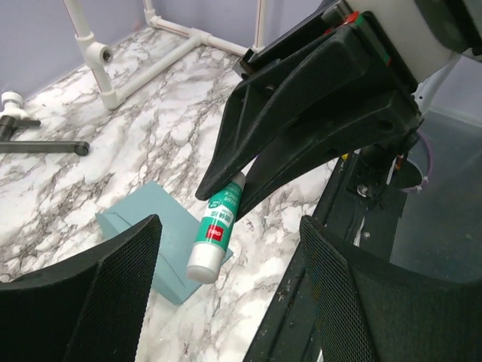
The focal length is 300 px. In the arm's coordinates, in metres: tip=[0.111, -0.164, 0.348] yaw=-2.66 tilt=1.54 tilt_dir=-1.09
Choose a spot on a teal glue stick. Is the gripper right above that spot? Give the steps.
Teal glue stick: pixel (212, 243)
Spot straight below the gripper: (229, 239)
Error right in the picture ≈ -0.010 m
Error up in the picture ≈ -0.005 m
Picture right, in the arm's axes = (cos(yaw), sin(yaw)) = (cos(-2.66), sin(-2.66)) = (-0.886, -0.463)
Picture up, in the arm's axes = (-sin(yaw), cos(yaw)) = (0.463, -0.886)
Move = error right · picture right + error up · picture up = -0.010 · (-0.886, -0.463) + (-0.005) · (0.463, -0.886) = (0.007, 0.009) m
Target = tip + move = (0.111, -0.164) + (0.007, 0.009) = (0.118, -0.155) m
Distance to move = √(0.007² + 0.009²) = 0.011 m
Lined up (within 0.02 m)? 0.011 < 0.02, so yes
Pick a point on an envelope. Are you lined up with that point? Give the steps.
Envelope: pixel (149, 200)
Spot straight below the gripper: (229, 239)
Error right in the picture ≈ -0.154 m
Error up in the picture ≈ 0.239 m
Picture right, in the arm's axes = (cos(yaw), sin(yaw)) = (cos(-2.66), sin(-2.66)) = (-0.886, -0.463)
Picture up, in the arm's axes = (-sin(yaw), cos(yaw)) = (0.463, -0.886)
Move = error right · picture right + error up · picture up = -0.154 · (-0.886, -0.463) + 0.239 · (0.463, -0.886) = (0.247, -0.140) m
Target = tip + move = (0.111, -0.164) + (0.247, -0.140) = (0.358, -0.304) m
Distance to move = √(0.247² + (-0.140)²) = 0.284 m
Lined up (within 0.02 m)? 0.284 ≥ 0.02, so no
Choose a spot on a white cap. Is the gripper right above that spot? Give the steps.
White cap: pixel (206, 258)
Spot straight below the gripper: (229, 239)
Error right in the picture ≈ -0.012 m
Error up in the picture ≈ -0.013 m
Picture right, in the arm's axes = (cos(yaw), sin(yaw)) = (cos(-2.66), sin(-2.66)) = (-0.886, -0.463)
Picture up, in the arm's axes = (-sin(yaw), cos(yaw)) = (0.463, -0.886)
Move = error right · picture right + error up · picture up = -0.012 · (-0.886, -0.463) + (-0.013) · (0.463, -0.886) = (0.005, 0.017) m
Target = tip + move = (0.111, -0.164) + (0.005, 0.017) = (0.116, -0.147) m
Distance to move = √(0.005² + 0.017²) = 0.018 m
Lined up (within 0.02 m)? 0.018 < 0.02, so yes
